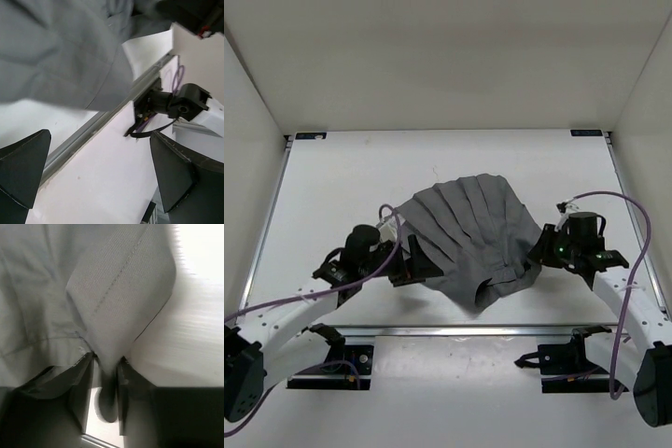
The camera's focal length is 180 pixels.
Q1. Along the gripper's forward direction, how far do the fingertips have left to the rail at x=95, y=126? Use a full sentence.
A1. The approach depth from the fingertips to the rail at x=95, y=126 is about 4.7 inches.

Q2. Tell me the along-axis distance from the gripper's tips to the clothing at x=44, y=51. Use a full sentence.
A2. The gripper's remaining advance to be level with the clothing at x=44, y=51 is 3.9 inches.

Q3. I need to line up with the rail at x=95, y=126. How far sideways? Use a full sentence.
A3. To line the gripper up with the rail at x=95, y=126, it needs to move 0.6 inches to the left.

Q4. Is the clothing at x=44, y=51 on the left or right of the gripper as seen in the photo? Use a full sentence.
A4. Relative to my fingers, the clothing at x=44, y=51 is on my left.

